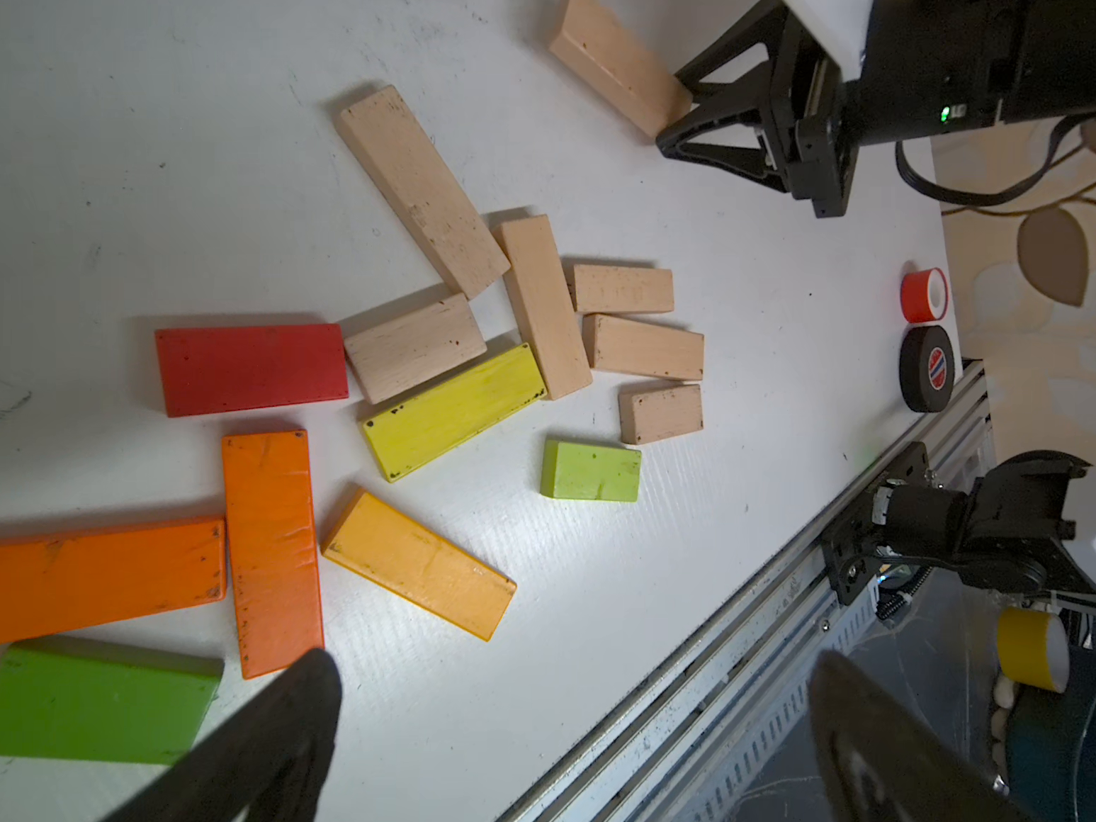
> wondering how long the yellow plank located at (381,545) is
8.8 cm.
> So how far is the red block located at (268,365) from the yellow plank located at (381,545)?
8.3 cm.
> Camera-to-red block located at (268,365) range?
18.3 cm.
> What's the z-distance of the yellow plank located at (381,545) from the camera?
20.6 cm.
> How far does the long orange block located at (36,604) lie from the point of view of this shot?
15.1 cm.
